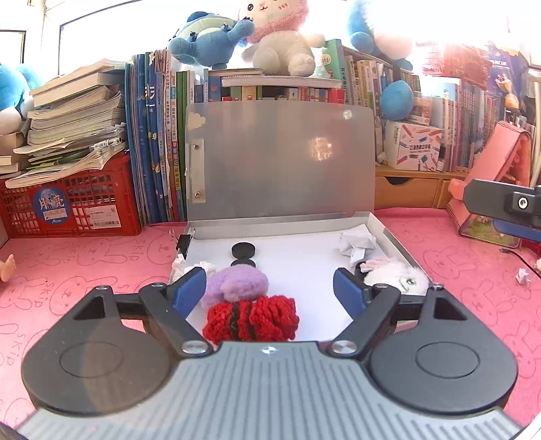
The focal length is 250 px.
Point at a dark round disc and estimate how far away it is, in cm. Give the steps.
Position in the image: (243, 249)
Opposite edges: (231, 250), (255, 250)
Apparent size = 255 - 231 = 24 px
Actual size ≈ 3.3 cm
Depth = focal length * actual size / apparent size = 250 * 3.3 / 24 = 34.4 cm
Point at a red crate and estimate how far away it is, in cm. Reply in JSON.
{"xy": [77, 205], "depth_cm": 35.6}
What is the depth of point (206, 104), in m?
0.37
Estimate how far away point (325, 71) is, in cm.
42.7
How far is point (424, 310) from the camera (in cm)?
7.1
